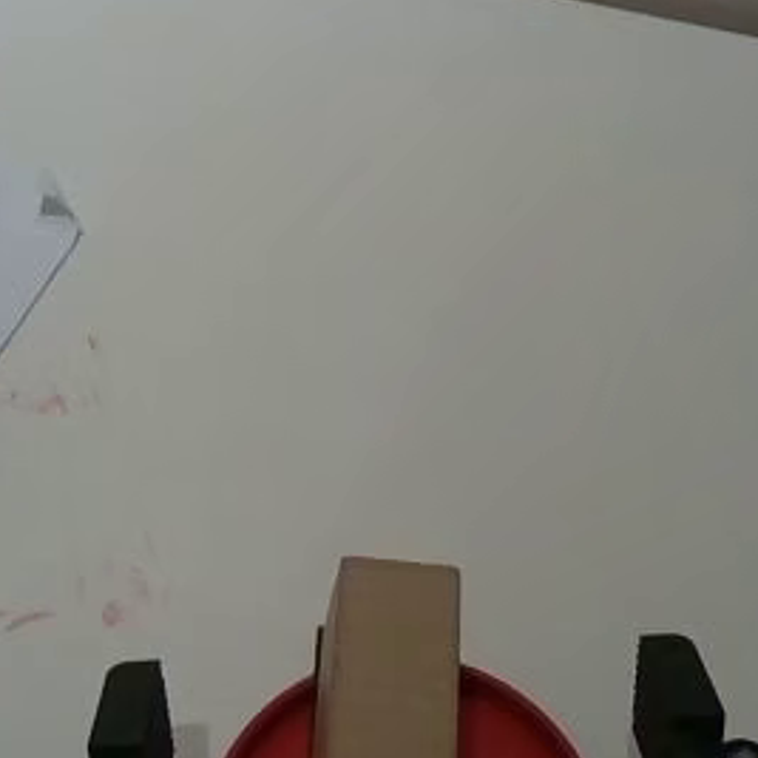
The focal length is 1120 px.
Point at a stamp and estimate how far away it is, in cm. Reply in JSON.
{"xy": [393, 719], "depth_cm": 17.3}
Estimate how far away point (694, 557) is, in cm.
23.9
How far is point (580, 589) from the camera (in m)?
0.232
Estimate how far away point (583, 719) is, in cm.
21.6
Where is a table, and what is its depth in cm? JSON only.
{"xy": [35, 569], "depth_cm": 22.5}
